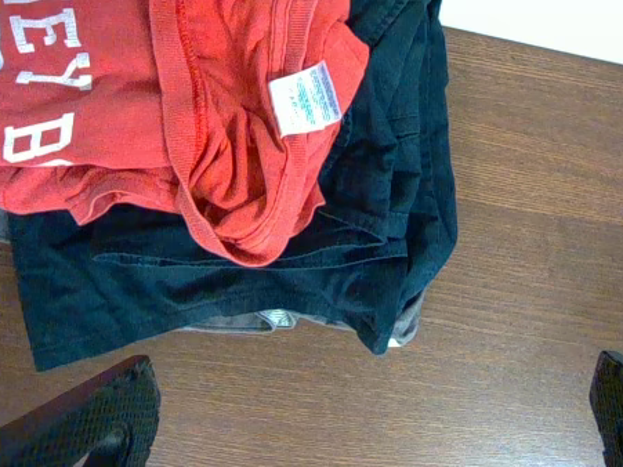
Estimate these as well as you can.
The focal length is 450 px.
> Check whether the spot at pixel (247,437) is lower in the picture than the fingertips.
yes
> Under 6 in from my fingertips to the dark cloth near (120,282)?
no
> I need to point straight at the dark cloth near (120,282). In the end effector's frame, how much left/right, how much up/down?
left: 6.2 in; down: 3.3 in
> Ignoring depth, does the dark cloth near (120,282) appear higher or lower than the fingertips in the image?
higher
